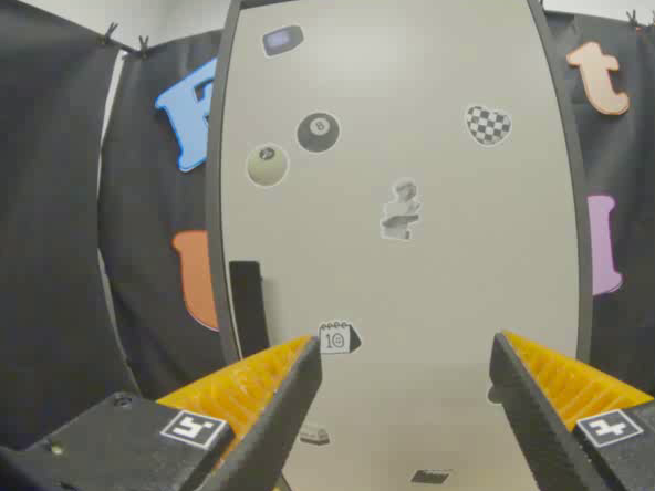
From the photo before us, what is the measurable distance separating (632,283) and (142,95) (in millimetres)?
1848

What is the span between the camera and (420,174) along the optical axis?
0.33 metres

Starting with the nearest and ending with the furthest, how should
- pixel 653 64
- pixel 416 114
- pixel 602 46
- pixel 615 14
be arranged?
pixel 416 114, pixel 653 64, pixel 602 46, pixel 615 14

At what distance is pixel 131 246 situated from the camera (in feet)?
3.45

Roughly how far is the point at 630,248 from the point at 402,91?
1.00 meters

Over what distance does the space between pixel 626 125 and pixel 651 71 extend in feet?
0.79

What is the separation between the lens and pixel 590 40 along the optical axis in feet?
2.50

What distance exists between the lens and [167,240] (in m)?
1.05

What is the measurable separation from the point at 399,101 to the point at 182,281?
0.94 meters

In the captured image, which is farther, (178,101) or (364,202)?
(178,101)

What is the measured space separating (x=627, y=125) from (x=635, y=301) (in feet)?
2.23

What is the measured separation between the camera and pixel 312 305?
359 millimetres

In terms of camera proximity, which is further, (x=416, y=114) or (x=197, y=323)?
(x=197, y=323)

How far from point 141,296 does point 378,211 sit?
1019mm

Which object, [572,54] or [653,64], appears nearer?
[653,64]

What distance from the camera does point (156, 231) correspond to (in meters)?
1.05

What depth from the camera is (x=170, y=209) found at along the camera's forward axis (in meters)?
1.05

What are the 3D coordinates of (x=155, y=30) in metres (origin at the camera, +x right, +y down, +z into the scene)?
(-1.134, -1.371, 1.557)

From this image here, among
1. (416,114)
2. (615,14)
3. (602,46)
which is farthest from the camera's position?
(615,14)

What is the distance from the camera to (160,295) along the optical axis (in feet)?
3.45

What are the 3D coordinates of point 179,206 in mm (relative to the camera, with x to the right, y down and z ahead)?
(-469, -123, 1046)

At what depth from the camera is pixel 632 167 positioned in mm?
786

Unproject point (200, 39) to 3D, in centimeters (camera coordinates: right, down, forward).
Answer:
(-52.0, -82.8, 104.2)
